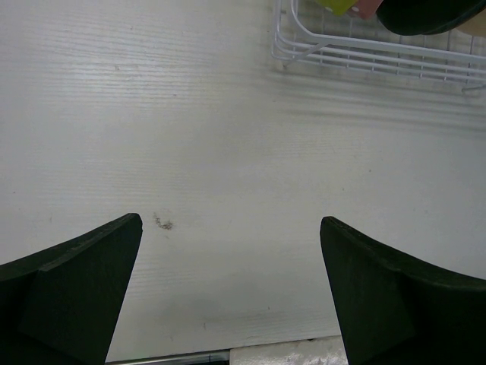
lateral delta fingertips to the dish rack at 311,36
right by 5.4 centimeters
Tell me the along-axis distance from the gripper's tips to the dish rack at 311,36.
12.5 centimeters
